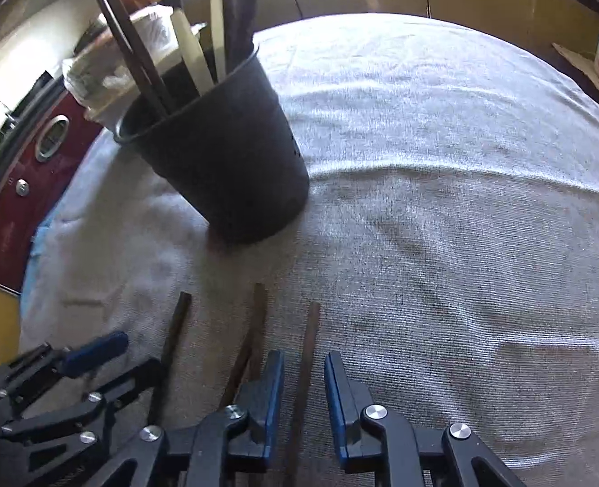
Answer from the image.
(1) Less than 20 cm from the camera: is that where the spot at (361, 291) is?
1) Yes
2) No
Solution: 1) Yes
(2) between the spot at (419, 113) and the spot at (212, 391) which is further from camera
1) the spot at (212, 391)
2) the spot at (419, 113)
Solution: 2) the spot at (419, 113)
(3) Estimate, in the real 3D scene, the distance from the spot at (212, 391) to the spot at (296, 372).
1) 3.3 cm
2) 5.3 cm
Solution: 2) 5.3 cm
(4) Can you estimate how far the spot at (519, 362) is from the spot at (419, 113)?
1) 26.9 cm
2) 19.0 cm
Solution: 2) 19.0 cm
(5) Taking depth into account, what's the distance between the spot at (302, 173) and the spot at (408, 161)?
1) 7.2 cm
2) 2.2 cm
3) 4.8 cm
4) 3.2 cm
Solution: 1) 7.2 cm
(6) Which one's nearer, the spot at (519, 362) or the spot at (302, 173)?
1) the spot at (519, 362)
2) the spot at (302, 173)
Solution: 1) the spot at (519, 362)
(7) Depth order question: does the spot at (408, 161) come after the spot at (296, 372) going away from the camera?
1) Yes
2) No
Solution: 1) Yes
